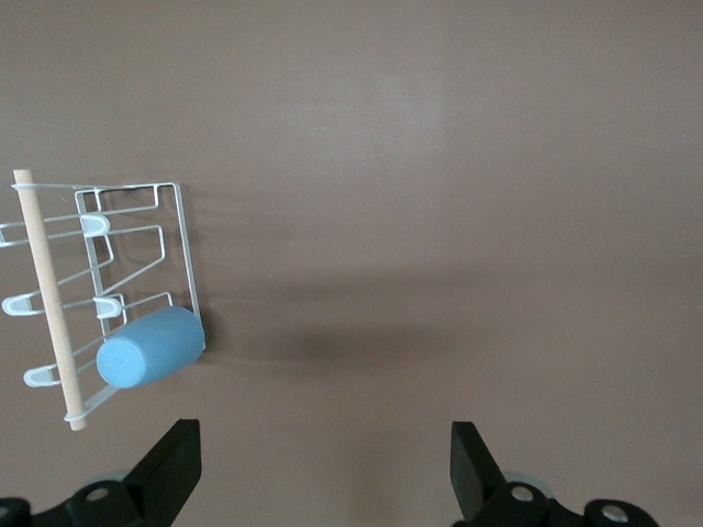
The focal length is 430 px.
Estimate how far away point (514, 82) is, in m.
0.482
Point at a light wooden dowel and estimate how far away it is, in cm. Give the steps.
Position in the image: (23, 176)
Edges: (22, 171), (77, 415)
Size in the image = √((77 − 22)² + (415 − 171)²) = 250 px
Physical size ≈ 23.5 cm
Distance = focal length × physical size / size in the image = 430 × 23.5 / 250 = 40.4 cm
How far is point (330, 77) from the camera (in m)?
0.489
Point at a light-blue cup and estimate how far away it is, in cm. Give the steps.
Position in the image: (157, 345)
Edges: (99, 372), (201, 324)
Size in the image = √((201 − 99)² + (372 − 324)²) = 113 px
Physical size ≈ 12.4 cm
Distance = focal length × physical size / size in the image = 430 × 12.4 / 113 = 47.2 cm
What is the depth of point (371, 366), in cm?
56.2
